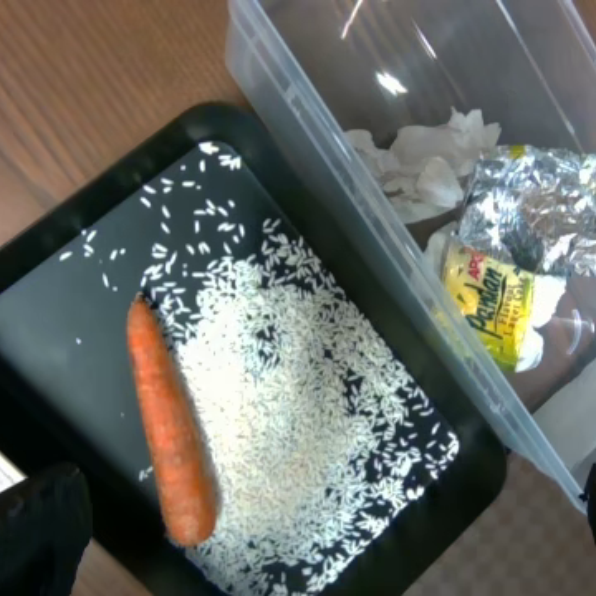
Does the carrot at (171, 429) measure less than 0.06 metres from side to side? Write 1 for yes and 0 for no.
1
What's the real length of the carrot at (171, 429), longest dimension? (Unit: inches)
5 inches
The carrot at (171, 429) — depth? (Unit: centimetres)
27 centimetres
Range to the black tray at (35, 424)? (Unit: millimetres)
273 millimetres
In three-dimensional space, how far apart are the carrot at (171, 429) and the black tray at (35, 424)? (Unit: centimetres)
7 centimetres
